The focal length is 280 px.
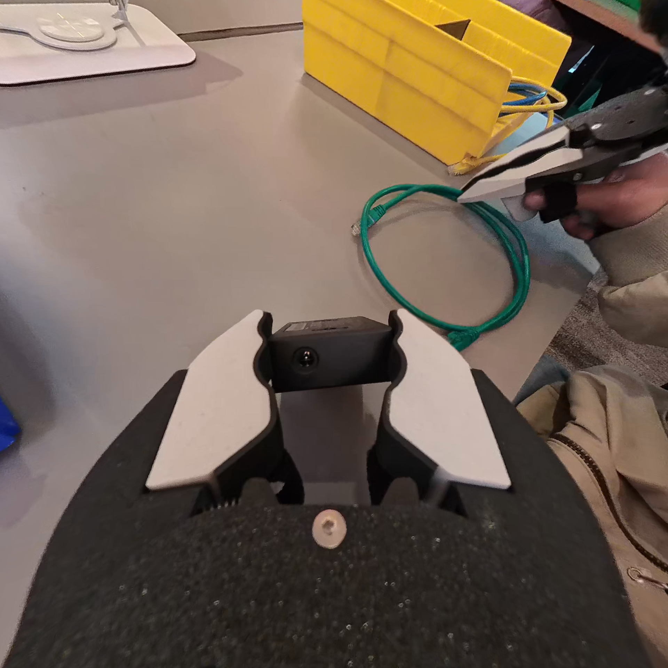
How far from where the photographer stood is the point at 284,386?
0.115 m

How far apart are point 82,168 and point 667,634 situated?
54.0 cm

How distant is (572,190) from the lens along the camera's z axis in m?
0.250

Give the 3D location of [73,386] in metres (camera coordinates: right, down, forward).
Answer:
(-0.155, 0.031, 0.167)

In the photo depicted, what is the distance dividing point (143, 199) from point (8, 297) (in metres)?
0.119

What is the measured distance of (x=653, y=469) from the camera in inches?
8.67

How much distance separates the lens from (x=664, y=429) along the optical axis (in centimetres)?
25.4

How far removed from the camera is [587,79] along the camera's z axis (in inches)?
46.14

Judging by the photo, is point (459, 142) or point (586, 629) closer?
point (586, 629)

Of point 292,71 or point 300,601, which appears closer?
point 300,601

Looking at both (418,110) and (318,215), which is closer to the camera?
(318,215)

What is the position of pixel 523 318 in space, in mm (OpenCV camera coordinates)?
(176, -14, 260)

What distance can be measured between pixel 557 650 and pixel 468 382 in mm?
56

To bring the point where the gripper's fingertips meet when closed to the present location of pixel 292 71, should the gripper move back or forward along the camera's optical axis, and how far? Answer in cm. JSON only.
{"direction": "forward", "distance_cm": 25.5}

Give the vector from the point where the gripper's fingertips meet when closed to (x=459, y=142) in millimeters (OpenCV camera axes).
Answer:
(148, -214, 186)

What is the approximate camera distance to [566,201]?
0.835ft

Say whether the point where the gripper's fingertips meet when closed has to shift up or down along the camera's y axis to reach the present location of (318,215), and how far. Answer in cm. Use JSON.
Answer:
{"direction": "up", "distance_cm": 10.5}

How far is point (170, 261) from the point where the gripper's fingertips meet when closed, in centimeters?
15.5

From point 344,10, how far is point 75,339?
0.433 m

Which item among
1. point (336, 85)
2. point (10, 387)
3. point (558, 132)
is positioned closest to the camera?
point (10, 387)

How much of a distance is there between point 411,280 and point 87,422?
253mm

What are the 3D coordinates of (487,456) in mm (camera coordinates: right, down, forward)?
(35, 28, 64)

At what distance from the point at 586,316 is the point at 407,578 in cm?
167.9

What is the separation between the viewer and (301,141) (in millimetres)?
324

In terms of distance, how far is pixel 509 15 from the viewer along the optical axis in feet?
1.224

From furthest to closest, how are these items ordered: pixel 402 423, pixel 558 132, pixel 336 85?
pixel 336 85 > pixel 558 132 > pixel 402 423

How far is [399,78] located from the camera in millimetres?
327
